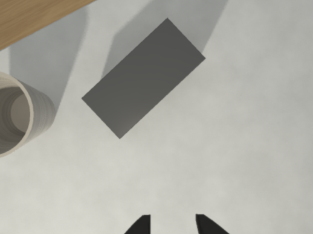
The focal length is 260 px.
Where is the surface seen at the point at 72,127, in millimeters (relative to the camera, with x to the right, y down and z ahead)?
(-104, 12, 317)

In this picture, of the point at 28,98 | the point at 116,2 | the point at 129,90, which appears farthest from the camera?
the point at 116,2

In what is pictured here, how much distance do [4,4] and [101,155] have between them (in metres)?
1.00

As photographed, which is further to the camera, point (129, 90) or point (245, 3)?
point (245, 3)

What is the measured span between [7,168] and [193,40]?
0.915 ft

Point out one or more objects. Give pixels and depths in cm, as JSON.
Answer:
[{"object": "block", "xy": [143, 78], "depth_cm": 25.5}]

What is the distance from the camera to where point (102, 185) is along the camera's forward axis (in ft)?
1.05

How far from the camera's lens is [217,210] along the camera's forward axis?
12.88 inches

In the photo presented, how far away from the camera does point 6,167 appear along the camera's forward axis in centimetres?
31.6

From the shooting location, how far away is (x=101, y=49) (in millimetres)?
315

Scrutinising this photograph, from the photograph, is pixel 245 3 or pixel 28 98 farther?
pixel 245 3

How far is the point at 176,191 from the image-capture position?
325 millimetres

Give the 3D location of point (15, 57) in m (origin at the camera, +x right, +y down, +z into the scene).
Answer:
(-0.174, -0.074, 0.312)

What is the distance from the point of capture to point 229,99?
32.3cm

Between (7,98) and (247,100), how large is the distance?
0.942 ft

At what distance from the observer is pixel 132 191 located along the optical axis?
12.70 inches

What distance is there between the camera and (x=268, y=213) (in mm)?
330

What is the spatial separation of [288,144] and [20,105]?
0.33m
